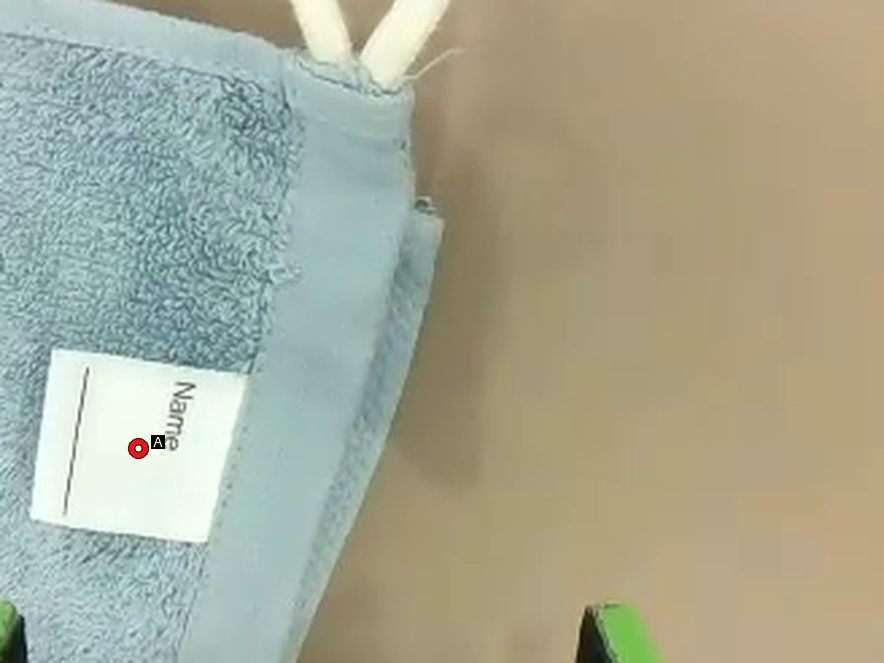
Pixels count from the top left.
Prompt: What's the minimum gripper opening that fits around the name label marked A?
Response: About 33 mm

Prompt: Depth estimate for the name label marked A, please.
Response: About 167 mm

